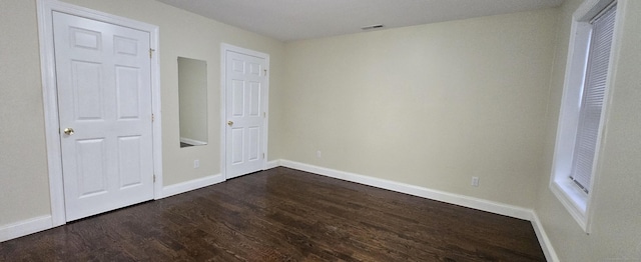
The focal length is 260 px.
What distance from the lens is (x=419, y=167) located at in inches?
144

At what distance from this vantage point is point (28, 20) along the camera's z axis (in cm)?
221

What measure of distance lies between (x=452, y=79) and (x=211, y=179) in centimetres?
358

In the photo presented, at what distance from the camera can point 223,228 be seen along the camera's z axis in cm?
256

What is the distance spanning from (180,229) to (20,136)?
1547 mm

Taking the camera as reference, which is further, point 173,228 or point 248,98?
point 248,98

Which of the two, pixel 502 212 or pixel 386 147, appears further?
pixel 386 147

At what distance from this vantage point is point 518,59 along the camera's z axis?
9.57ft

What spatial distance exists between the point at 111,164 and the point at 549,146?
15.0 ft

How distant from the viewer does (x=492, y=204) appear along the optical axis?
10.4 ft

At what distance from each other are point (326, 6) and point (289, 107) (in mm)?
2284

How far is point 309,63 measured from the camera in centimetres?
457

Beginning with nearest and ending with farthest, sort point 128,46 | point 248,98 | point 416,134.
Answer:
point 128,46 < point 416,134 < point 248,98

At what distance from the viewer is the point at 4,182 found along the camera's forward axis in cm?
219

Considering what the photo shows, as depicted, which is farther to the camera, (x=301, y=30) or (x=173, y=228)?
(x=301, y=30)

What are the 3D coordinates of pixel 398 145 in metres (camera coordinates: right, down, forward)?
(1.12, 0.21, 3.80)

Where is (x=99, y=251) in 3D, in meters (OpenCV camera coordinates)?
(-1.78, 0.97, 2.12)

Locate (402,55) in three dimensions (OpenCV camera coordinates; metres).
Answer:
(1.13, -1.05, 3.65)

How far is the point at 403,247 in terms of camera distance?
2.33 metres

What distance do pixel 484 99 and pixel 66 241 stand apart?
14.5 ft

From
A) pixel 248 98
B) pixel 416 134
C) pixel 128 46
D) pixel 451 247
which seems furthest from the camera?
pixel 248 98

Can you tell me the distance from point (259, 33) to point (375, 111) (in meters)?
2.23

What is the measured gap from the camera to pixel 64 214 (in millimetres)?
2525
